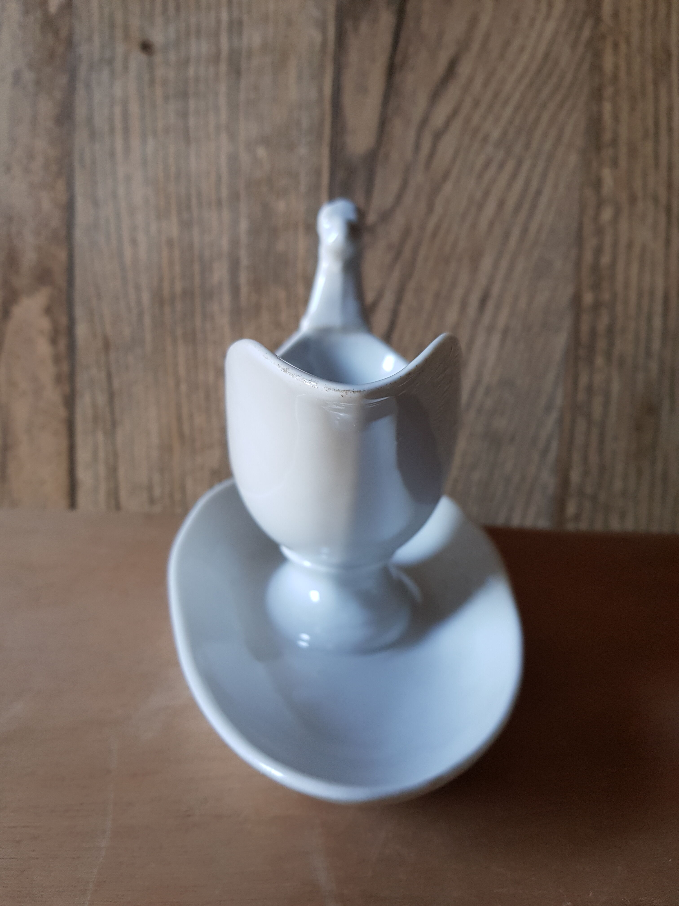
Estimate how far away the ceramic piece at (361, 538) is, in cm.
27.8
